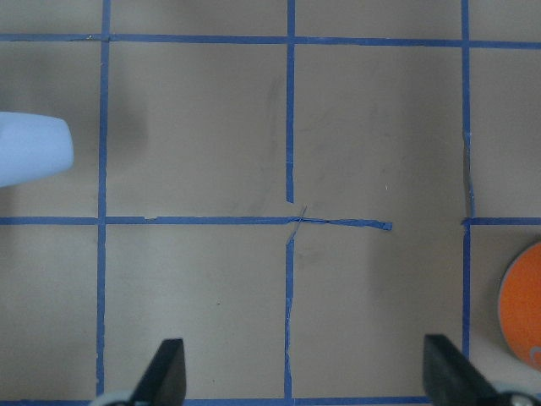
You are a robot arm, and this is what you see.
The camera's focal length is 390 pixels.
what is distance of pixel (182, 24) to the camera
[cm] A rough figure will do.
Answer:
approx. 51 cm
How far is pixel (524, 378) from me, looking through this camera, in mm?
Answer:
approx. 528 mm
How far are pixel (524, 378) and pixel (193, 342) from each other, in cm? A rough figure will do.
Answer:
approx. 45 cm
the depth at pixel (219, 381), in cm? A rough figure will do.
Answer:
approx. 51 cm
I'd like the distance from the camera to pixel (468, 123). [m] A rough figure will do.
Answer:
approx. 0.53 m
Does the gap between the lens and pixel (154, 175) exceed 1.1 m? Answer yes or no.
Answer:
no
